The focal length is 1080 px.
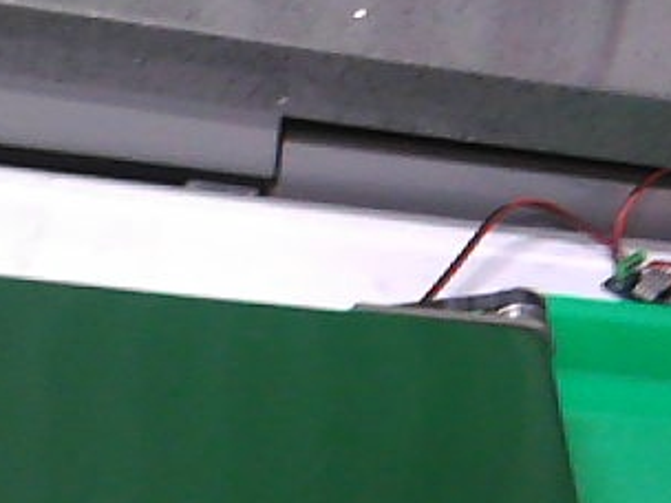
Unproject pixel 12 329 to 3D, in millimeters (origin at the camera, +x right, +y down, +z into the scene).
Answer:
(-109, 27, 377)

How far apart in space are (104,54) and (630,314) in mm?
278

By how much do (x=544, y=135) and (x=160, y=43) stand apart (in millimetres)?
194

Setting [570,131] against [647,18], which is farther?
[647,18]

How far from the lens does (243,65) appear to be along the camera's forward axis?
0.54m

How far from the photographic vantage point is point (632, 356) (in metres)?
0.49

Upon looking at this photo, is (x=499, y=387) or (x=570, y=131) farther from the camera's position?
(x=570, y=131)

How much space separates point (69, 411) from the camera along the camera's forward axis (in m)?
0.35

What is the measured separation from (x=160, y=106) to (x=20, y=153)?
0.263 feet

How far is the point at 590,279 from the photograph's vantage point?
1.851 feet

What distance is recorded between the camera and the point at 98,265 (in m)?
0.52

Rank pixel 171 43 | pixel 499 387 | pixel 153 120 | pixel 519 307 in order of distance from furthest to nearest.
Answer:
1. pixel 153 120
2. pixel 171 43
3. pixel 519 307
4. pixel 499 387

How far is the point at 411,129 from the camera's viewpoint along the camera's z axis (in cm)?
55.4

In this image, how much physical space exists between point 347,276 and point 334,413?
0.607 ft

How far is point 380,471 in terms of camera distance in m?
0.34

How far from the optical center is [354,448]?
349 mm

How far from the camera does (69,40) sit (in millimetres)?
537

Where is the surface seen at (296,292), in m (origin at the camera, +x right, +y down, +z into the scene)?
(-0.019, 0.020, 0.527)

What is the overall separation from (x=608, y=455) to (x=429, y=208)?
0.19m

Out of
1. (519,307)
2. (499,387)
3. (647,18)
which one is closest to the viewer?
(499,387)

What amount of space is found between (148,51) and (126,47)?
0.034ft

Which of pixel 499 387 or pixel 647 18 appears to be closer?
pixel 499 387

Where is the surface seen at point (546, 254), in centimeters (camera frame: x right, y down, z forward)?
(11.3, 0.2, 57.9)
